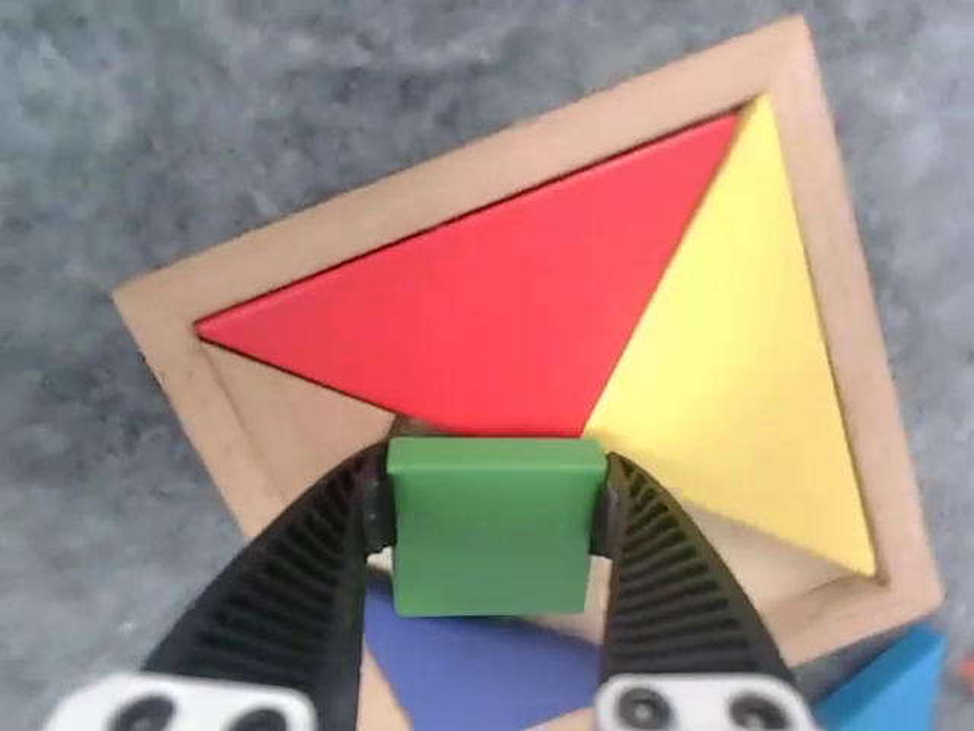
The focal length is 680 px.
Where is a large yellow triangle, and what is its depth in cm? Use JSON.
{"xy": [719, 399], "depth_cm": 12.5}
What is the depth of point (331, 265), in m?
0.113
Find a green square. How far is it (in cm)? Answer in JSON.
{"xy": [492, 510], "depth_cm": 11.5}
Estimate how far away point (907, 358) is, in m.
0.138
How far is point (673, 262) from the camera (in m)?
0.118
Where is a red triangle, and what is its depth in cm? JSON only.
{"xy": [489, 323], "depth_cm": 11.7}
